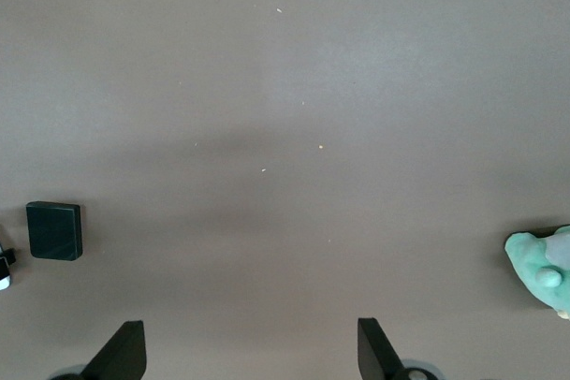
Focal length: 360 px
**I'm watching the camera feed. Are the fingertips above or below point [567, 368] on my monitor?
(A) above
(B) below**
A

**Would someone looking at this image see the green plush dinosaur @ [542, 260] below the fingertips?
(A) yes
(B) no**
B

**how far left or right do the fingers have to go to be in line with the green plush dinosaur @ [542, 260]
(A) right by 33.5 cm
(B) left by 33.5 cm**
A

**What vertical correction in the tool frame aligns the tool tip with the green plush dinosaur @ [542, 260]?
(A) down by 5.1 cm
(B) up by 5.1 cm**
A

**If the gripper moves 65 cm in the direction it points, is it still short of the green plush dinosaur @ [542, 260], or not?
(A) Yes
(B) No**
B

